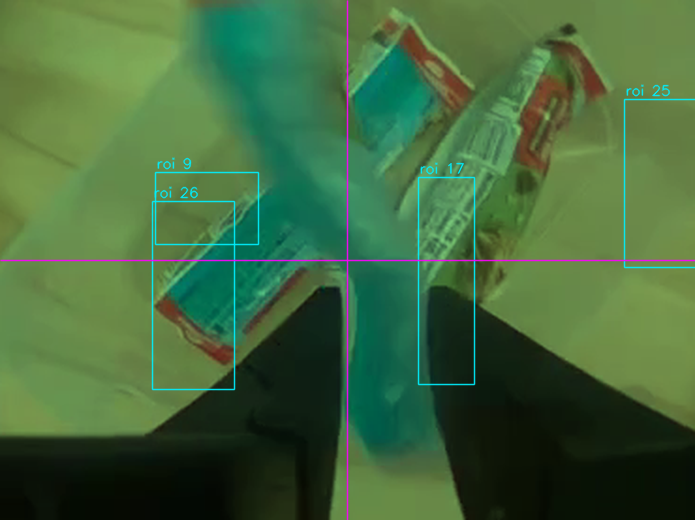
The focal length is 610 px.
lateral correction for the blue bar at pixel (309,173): left
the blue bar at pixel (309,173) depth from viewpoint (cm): 19
